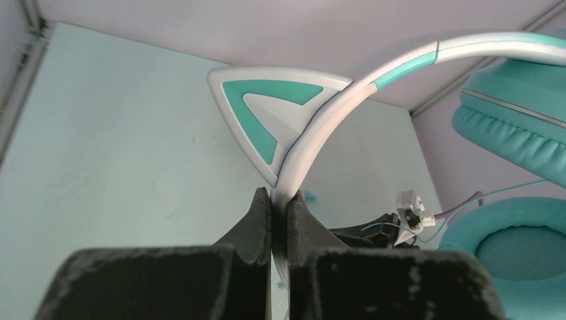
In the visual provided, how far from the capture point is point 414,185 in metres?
0.92

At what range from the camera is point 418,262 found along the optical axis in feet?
0.11

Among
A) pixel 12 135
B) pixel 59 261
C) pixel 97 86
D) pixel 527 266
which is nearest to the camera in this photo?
pixel 527 266

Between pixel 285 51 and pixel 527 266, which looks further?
pixel 285 51

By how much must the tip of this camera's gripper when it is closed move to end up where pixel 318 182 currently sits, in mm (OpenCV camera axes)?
(92, 39, 612)

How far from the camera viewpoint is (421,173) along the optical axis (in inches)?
37.71

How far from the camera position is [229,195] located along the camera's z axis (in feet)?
2.11

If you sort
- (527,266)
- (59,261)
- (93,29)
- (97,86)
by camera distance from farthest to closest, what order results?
(93,29) → (97,86) → (59,261) → (527,266)

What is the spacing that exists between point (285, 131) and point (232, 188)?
557 mm

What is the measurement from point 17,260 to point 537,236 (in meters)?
0.64

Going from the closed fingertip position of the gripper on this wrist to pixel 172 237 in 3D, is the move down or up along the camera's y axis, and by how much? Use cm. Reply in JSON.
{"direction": "down", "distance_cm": 13.2}

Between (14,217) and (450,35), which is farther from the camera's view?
(14,217)

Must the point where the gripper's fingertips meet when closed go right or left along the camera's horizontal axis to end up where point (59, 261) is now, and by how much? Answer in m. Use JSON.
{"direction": "left", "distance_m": 0.369}

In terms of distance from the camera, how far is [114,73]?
0.65 metres

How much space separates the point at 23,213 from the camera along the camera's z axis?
0.48 m

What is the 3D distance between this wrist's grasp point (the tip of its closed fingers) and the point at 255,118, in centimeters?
5.2

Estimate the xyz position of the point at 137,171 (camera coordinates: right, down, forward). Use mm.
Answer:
(-300, 22, 582)

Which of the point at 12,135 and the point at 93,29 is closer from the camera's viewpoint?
the point at 12,135

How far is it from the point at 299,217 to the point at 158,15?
737mm

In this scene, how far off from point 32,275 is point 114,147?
25.2cm

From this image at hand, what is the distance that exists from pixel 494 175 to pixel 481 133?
3.024 ft

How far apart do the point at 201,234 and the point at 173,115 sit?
0.936 feet

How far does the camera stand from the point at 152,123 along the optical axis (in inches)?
25.23

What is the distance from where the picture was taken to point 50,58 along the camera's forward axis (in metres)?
0.61

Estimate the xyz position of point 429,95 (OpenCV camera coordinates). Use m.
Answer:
(0.541, -0.246, 1.063)

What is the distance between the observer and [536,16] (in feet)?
2.55

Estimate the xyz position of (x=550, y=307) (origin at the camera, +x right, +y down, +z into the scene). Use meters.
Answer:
(0.129, 0.071, 0.138)
